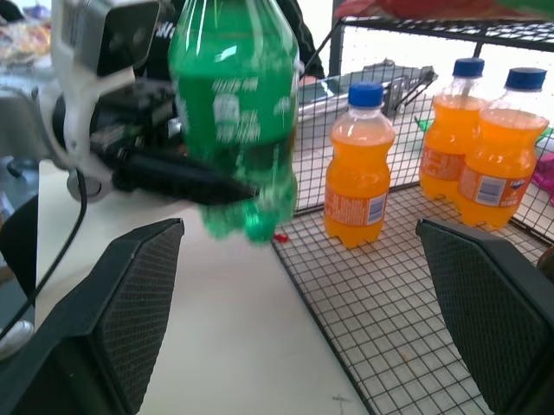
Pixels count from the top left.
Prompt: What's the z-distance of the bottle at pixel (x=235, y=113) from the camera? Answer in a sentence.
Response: The range from the camera to the bottle at pixel (x=235, y=113) is 16.0 centimeters.

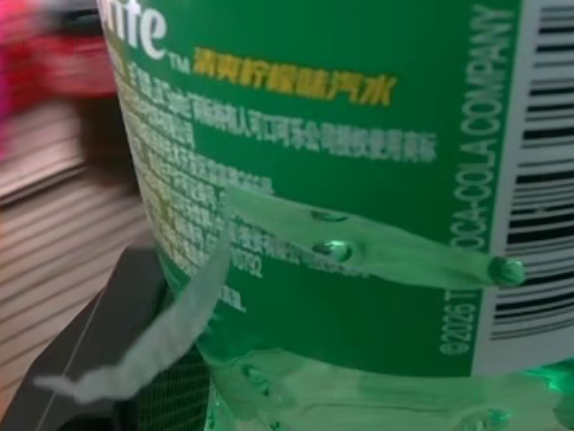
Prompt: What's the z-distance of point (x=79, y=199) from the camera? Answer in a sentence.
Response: The range from the camera to point (x=79, y=199) is 37.0 centimeters.

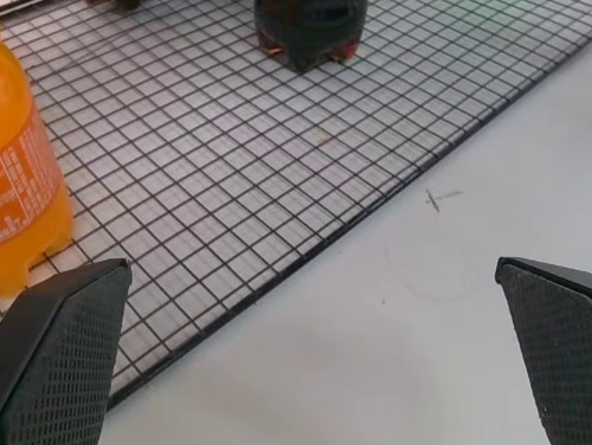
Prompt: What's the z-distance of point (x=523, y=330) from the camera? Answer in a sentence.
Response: The range from the camera to point (x=523, y=330) is 9.9 centimeters.

